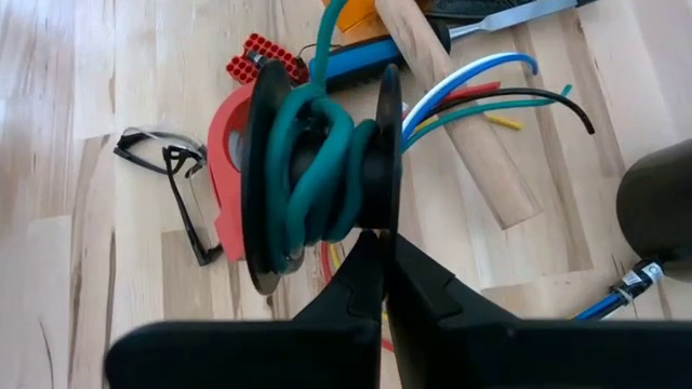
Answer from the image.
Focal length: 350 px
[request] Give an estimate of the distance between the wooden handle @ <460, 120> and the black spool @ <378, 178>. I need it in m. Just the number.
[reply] 0.160
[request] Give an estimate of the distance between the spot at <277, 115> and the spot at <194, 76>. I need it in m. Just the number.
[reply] 0.293
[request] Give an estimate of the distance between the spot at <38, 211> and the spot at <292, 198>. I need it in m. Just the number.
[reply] 0.365
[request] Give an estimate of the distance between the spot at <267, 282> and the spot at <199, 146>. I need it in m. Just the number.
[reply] 0.261
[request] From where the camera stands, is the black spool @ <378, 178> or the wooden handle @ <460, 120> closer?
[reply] black spool
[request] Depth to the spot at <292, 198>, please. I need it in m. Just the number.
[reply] 0.090
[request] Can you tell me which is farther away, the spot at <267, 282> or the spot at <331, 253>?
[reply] spot at <331, 253>
